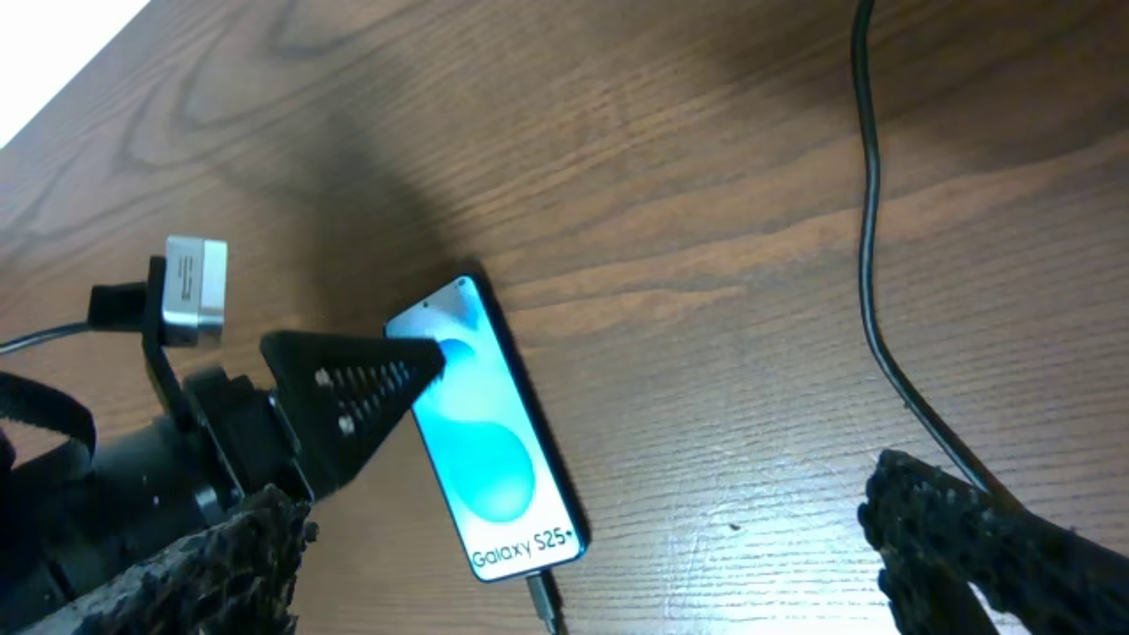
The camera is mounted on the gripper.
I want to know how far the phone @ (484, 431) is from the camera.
303 mm or so.

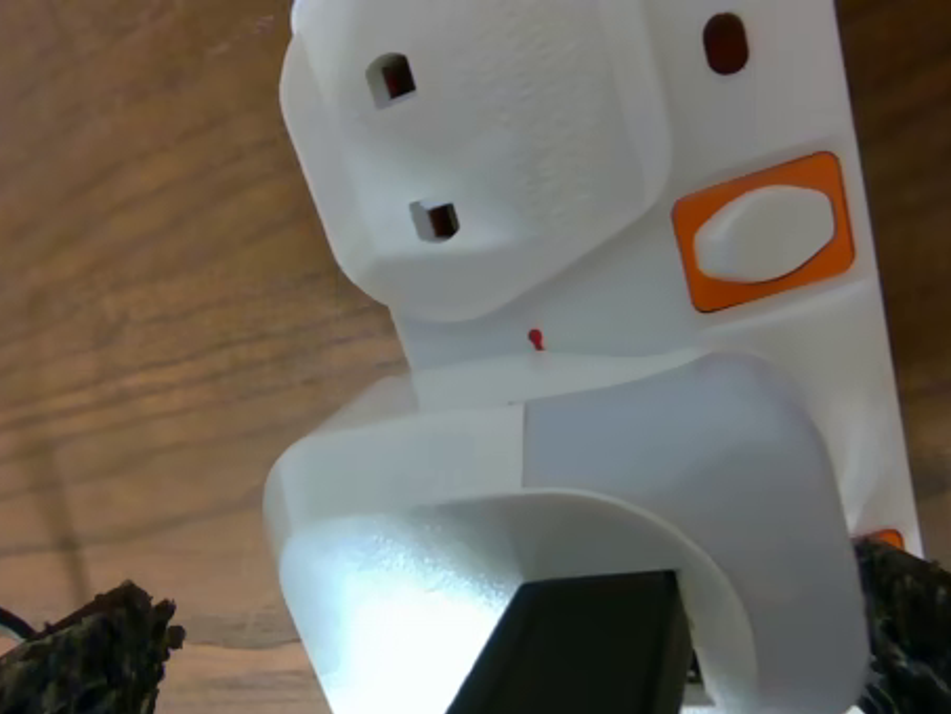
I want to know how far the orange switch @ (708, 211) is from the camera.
83 mm or so.

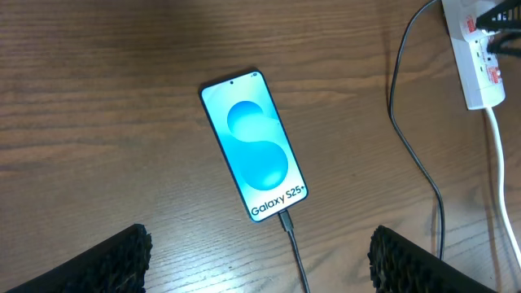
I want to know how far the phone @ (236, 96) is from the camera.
287 mm or so.

